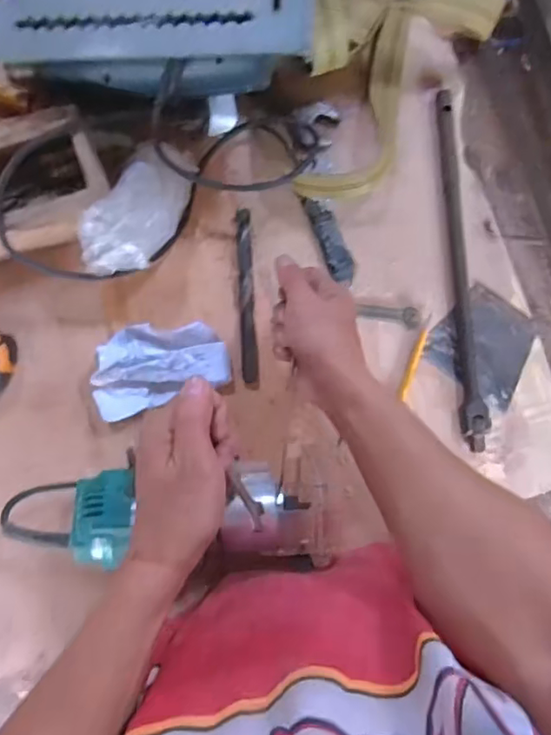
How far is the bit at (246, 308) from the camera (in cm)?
56.9
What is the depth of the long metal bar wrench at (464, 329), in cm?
58.2
